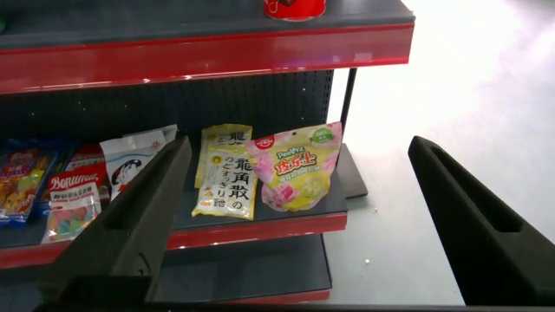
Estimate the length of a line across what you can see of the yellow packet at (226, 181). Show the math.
Physical size ≈ 12.0 cm
Endpoints: (203, 179), (256, 184)
Size in pixels = √((256 - 203)² + (184 - 179)²) = 53 px
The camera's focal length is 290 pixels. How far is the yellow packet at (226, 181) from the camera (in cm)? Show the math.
Depth = focal length · physical size / size in pixels = 290 · 12.0 / 53 = 65.7 cm
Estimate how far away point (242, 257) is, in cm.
96.6
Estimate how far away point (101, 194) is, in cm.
62.5
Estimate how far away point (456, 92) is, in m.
1.603
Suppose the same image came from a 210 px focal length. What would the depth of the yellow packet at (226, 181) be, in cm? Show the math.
Depth = focal length · physical size / size in pixels = 210 · 12.0 / 53 = 47.5 cm
